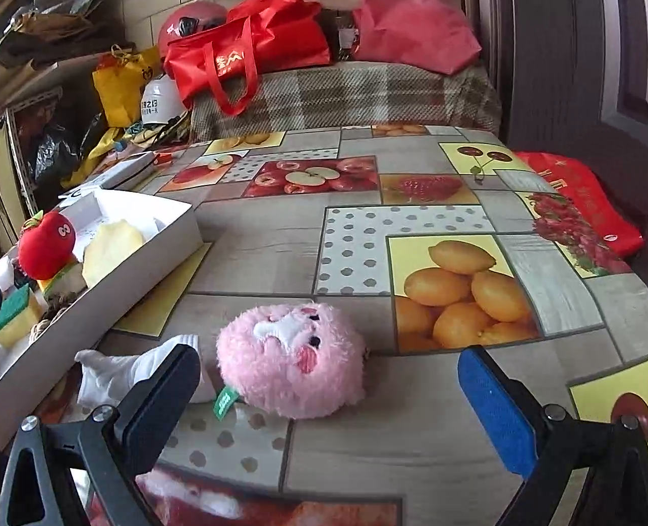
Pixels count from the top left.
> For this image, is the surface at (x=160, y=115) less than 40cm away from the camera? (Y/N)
N
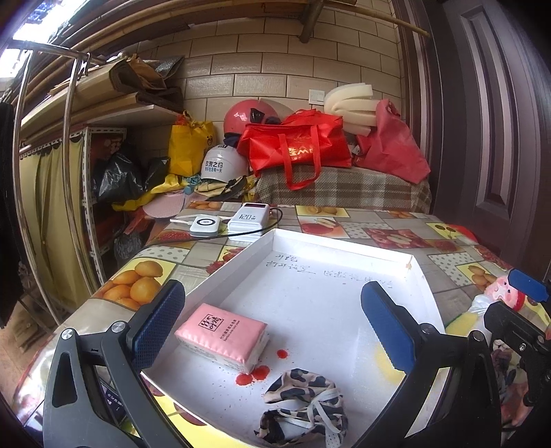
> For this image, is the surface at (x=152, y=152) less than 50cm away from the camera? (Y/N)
N
